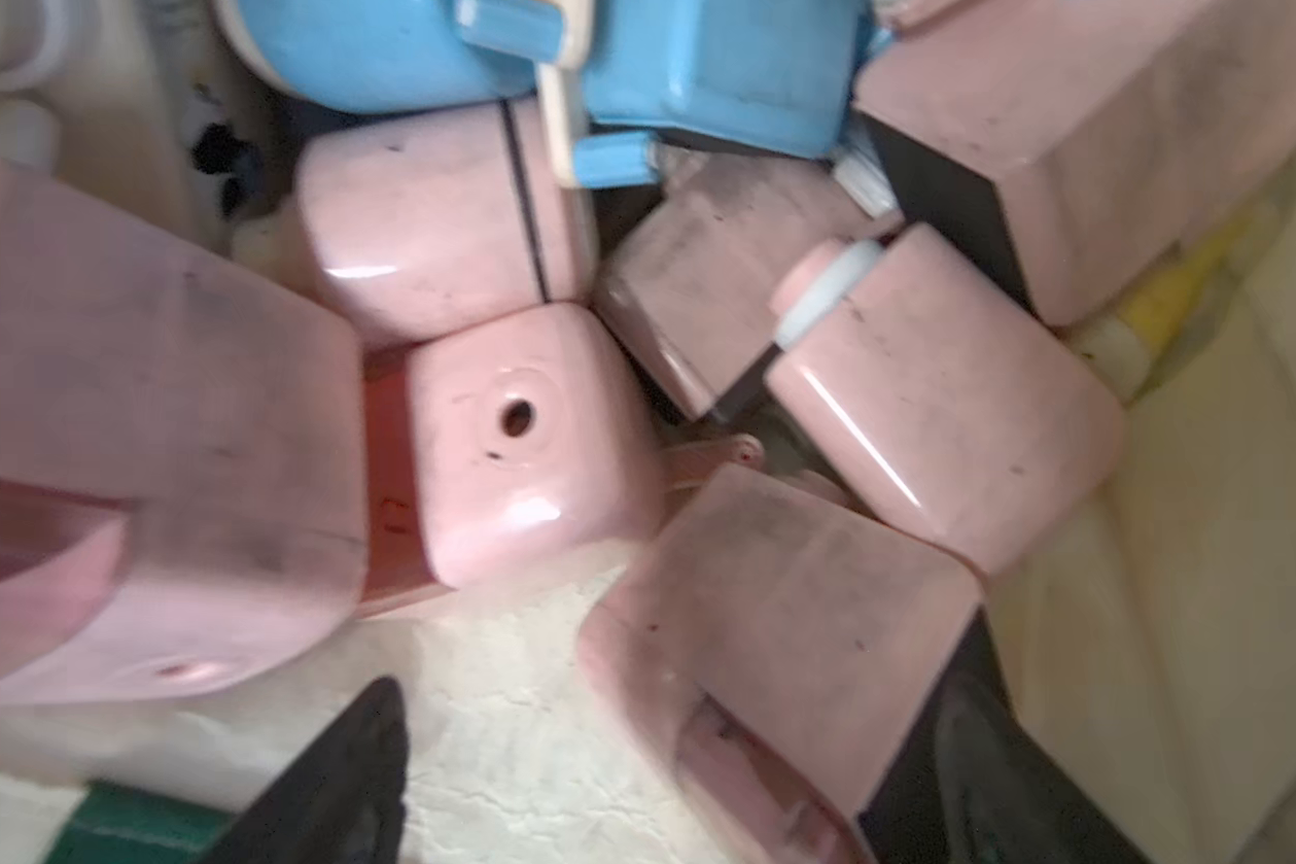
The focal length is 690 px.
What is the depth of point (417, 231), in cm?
15.6
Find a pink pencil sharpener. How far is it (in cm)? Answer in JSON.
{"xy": [32, 494], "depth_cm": 9.3}
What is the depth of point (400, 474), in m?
0.155
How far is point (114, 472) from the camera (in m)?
0.101
